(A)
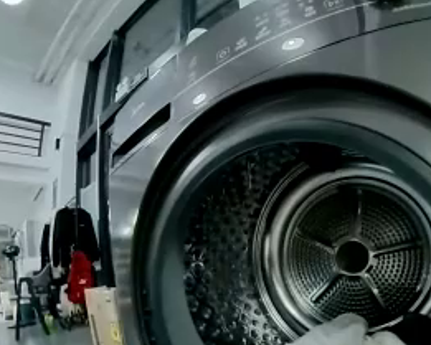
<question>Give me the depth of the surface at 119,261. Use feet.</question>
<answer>1.3ft.</answer>
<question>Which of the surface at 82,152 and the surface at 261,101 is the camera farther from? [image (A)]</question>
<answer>The surface at 82,152.</answer>
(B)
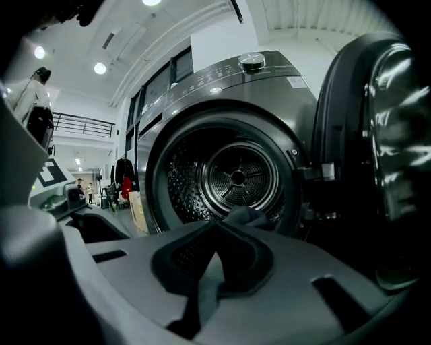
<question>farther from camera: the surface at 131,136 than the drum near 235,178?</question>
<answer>Yes.</answer>
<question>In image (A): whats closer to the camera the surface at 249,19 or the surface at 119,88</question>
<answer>The surface at 249,19.</answer>
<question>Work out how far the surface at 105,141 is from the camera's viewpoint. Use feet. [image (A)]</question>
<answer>11.7ft.</answer>
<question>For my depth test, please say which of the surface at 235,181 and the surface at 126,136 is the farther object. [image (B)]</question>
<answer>The surface at 126,136.</answer>
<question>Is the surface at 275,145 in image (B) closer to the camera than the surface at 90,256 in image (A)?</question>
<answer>Yes.</answer>
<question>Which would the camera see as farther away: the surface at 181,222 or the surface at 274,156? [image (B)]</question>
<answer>The surface at 181,222.</answer>
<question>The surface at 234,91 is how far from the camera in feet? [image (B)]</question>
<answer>0.6ft.</answer>
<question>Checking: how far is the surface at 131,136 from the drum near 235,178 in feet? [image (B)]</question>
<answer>14.2ft.</answer>
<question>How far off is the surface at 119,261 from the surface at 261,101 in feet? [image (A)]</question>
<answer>1.1ft.</answer>
